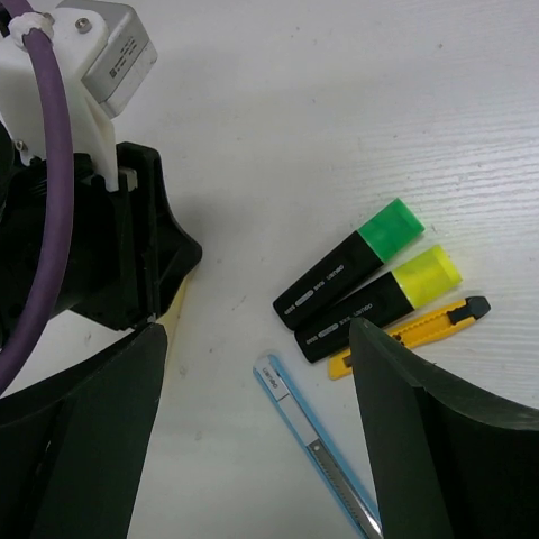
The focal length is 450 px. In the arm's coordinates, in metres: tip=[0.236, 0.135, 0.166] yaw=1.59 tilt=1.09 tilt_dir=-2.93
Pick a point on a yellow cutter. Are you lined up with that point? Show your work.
Yellow cutter: at (411, 334)
Where the gripper would land if it went straight down: (340, 339)
Error right in the picture ≈ 0.041 m
Error up in the picture ≈ 0.003 m
Picture right, in the arm's axes = (cos(yaw), sin(yaw)) = (cos(1.59), sin(1.59)) = (-0.019, 1.000)
Picture up, in the arm's axes = (-sin(yaw), cos(yaw)) = (-1.000, -0.019)
Move = error right × picture right + error up × picture up = 0.041 × (-0.019, 1.000) + 0.003 × (-1.000, -0.019) = (-0.004, 0.041) m
Target = tip + move = (0.236, 0.135) + (-0.004, 0.041) = (0.232, 0.176) m
Length of the move = √((-0.004)² + 0.041²) = 0.041 m
Lined up (within 0.02 m)? 0.041 ≥ 0.02, so no
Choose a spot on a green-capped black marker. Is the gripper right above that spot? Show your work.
Green-capped black marker: at (349, 275)
Where the gripper would land if it went straight down: (340, 339)
Error right in the picture ≈ 0.008 m
Error up in the picture ≈ 0.039 m
Picture right, in the arm's axes = (cos(yaw), sin(yaw)) = (cos(1.59), sin(1.59)) = (-0.019, 1.000)
Picture up, in the arm's axes = (-sin(yaw), cos(yaw)) = (-1.000, -0.019)
Move = error right × picture right + error up × picture up = 0.008 × (-0.019, 1.000) + 0.039 × (-1.000, -0.019) = (-0.039, 0.007) m
Target = tip + move = (0.236, 0.135) + (-0.039, 0.007) = (0.197, 0.142) m
Length of the move = √((-0.039)² + 0.007²) = 0.040 m
Lined up (within 0.02 m)? 0.040 ≥ 0.02, so no
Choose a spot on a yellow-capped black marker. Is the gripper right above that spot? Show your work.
Yellow-capped black marker: at (377, 304)
Where the gripper would land if it went straight down: (340, 339)
Error right in the picture ≈ 0.023 m
Error up in the picture ≈ 0.021 m
Picture right, in the arm's axes = (cos(yaw), sin(yaw)) = (cos(1.59), sin(1.59)) = (-0.019, 1.000)
Picture up, in the arm's axes = (-sin(yaw), cos(yaw)) = (-1.000, -0.019)
Move = error right × picture right + error up × picture up = 0.023 × (-0.019, 1.000) + 0.021 × (-1.000, -0.019) = (-0.021, 0.023) m
Target = tip + move = (0.236, 0.135) + (-0.021, 0.023) = (0.215, 0.158) m
Length of the move = √((-0.021)² + 0.023²) = 0.031 m
Lined up (within 0.02 m)? 0.031 ≥ 0.02, so no
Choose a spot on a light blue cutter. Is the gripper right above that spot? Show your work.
Light blue cutter: at (309, 432)
Where the gripper would land if it went straight down: (340, 339)
Error right in the picture ≈ -0.025 m
Error up in the picture ≈ -0.057 m
Picture right, in the arm's axes = (cos(yaw), sin(yaw)) = (cos(1.59), sin(1.59)) = (-0.019, 1.000)
Picture up, in the arm's axes = (-sin(yaw), cos(yaw)) = (-1.000, -0.019)
Move = error right × picture right + error up × picture up = -0.025 × (-0.019, 1.000) + (-0.057) × (-1.000, -0.019) = (0.057, -0.024) m
Target = tip + move = (0.236, 0.135) + (0.057, -0.024) = (0.293, 0.111) m
Length of the move = √(0.057² + (-0.024)²) = 0.062 m
Lined up (within 0.02 m)? 0.062 ≥ 0.02, so no
